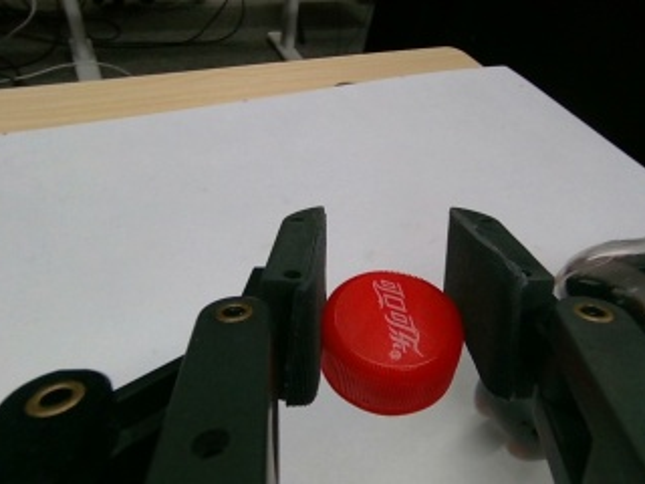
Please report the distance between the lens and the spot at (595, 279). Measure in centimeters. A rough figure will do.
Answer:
Estimated at 18 cm.
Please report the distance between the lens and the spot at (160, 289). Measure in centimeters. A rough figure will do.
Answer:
Estimated at 29 cm.
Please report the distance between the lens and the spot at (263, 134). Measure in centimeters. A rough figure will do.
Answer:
Estimated at 41 cm.
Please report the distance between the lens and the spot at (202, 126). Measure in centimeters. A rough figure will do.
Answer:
Estimated at 41 cm.
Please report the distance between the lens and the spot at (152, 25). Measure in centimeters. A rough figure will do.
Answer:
Estimated at 176 cm.
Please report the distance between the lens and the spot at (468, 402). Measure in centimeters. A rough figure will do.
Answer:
Estimated at 27 cm.
